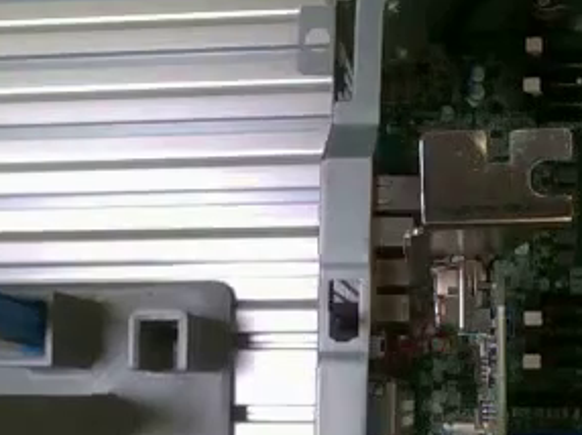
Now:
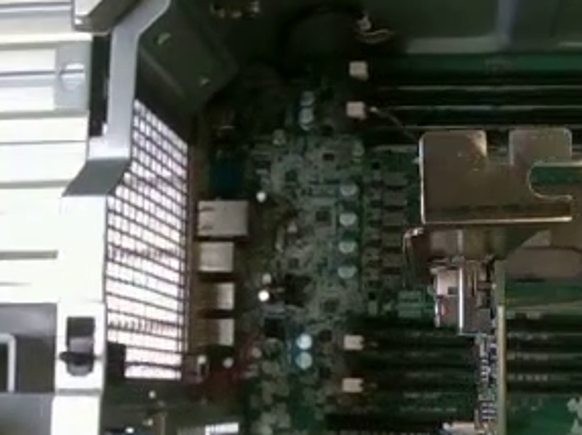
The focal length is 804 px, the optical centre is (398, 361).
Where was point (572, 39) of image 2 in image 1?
out of view
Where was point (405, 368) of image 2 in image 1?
[579, 345]
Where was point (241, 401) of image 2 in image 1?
[413, 378]
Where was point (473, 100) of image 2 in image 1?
out of view
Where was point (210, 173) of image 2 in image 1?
[380, 149]
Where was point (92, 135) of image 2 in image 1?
[336, 100]
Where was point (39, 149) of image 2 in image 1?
[194, 127]
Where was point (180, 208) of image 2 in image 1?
[370, 181]
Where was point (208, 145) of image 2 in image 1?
hidden
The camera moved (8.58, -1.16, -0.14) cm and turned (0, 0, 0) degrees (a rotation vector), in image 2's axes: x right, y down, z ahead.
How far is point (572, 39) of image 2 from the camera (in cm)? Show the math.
Match in image 1: out of view, so can't triangulate
Depth ≈ 39.1 cm
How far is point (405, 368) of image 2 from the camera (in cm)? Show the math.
Match in image 1: (579, 345)
Lens distortion: small
Corrected for the turn = (579, 345) rotated by (0, 0, 0) degrees = (579, 345)
Parallax in x = 579 - 405 = 174 px
Pixels from centre = 579 - 398 = 181 px
Depth = (focal length · move right - pixels from centre · move ahead) / parallax = (804 · 8.58 - 181 · (-0.14)) / 174 = (6898.32 - (-25.34)) / 174 = 6923.66 / 174 = 39.8 cm
